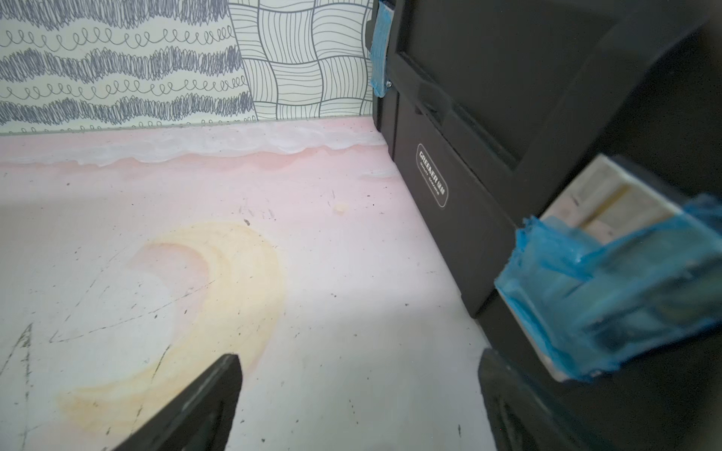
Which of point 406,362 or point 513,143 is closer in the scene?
point 513,143

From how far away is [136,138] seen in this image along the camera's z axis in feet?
1.114

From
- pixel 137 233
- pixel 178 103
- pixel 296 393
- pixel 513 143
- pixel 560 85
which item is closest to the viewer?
pixel 560 85

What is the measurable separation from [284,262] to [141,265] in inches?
4.64

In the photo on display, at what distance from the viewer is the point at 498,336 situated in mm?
157

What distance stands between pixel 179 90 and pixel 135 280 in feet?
0.941

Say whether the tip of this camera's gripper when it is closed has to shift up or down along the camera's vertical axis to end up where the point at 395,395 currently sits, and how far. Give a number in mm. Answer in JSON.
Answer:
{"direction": "down", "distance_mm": 49}

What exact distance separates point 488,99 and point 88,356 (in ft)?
0.935

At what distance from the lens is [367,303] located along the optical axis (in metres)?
0.192

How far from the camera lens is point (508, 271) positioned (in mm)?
117

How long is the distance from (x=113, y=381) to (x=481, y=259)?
238 millimetres

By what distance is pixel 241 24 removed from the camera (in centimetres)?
32.8

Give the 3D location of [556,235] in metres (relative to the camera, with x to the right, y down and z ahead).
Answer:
(0.072, 0.005, 0.091)

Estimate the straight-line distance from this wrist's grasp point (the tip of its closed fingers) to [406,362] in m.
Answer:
0.086

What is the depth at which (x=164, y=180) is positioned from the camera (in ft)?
0.931

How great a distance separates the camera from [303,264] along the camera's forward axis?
0.702ft

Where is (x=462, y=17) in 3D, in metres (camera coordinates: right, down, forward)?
(0.061, -0.111, 0.147)

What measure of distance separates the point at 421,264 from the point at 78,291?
0.889 feet

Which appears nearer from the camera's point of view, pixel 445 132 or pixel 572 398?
pixel 572 398

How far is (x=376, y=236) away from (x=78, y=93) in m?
0.457

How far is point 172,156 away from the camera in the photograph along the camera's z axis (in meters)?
0.313

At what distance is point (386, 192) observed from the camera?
10.87 inches

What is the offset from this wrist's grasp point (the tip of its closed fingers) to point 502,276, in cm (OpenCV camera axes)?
(6.9, -2.6, 2.6)

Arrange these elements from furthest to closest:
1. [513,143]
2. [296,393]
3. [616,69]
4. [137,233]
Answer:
[137,233] → [296,393] → [513,143] → [616,69]

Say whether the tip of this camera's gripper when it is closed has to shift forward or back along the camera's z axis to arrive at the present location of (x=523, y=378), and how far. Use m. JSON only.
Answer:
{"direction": "back", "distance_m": 0.019}

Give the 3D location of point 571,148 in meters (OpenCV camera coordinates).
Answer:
(0.073, -0.023, 0.086)

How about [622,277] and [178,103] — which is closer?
[622,277]
